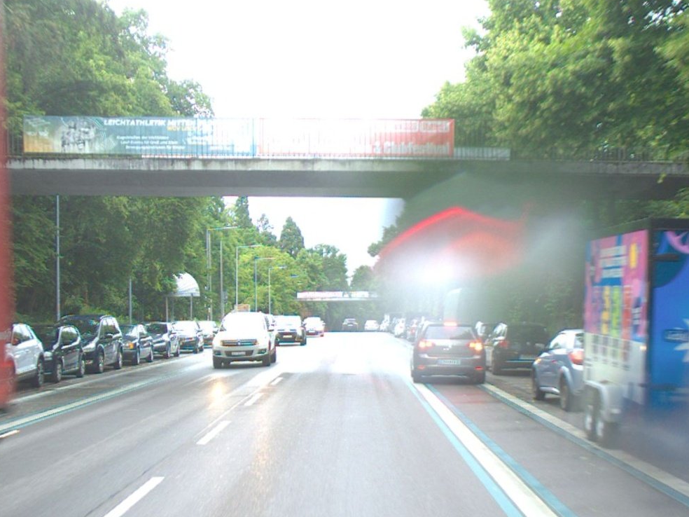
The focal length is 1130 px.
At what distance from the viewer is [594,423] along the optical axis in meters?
14.6

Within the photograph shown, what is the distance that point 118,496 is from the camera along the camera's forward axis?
966 cm

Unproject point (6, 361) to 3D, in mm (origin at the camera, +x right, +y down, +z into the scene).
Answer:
(-2383, 695, 7992)

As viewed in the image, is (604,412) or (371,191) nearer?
(604,412)

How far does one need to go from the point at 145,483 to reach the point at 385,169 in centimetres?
1922

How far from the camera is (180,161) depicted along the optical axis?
34028 millimetres

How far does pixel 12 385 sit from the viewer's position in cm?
808

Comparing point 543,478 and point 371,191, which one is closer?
point 543,478

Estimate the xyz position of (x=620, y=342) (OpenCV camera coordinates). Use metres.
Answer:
(3.46, 1.00, 14.07)

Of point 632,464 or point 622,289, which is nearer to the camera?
point 632,464

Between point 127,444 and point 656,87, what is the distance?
46.6 feet

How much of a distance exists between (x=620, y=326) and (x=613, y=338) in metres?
0.43

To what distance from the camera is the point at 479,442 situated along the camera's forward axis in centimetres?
1400

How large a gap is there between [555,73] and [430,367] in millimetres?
7164

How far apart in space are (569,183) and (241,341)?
11.8 meters

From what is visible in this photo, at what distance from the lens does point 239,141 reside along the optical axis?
29193 millimetres

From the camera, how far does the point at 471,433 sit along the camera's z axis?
1503cm

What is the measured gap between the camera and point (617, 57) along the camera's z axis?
2260 cm

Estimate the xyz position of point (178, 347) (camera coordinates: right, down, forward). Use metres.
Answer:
(-7.20, 3.68, 49.24)

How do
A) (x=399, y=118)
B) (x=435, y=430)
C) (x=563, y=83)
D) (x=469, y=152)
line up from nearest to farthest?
(x=435, y=430) < (x=563, y=83) < (x=399, y=118) < (x=469, y=152)

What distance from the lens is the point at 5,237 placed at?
8063 mm

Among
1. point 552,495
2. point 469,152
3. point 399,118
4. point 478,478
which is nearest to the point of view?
point 552,495

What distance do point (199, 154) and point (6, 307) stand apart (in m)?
21.4
